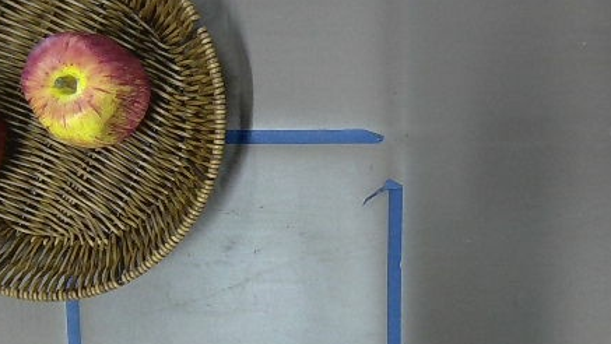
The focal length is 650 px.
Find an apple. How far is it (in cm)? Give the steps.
Position in the image: (85, 86)
Endpoints: (46, 126), (123, 49)
Apparent size = sqrt((123 - 46)^2 + (126 - 49)^2) = 109 px
True size: about 6.7 cm
Depth = focal length * true size / apparent size = 650 * 6.7 / 109 = 40.0 cm
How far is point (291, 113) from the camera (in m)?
0.453
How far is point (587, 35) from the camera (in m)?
0.436
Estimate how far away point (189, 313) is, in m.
0.476
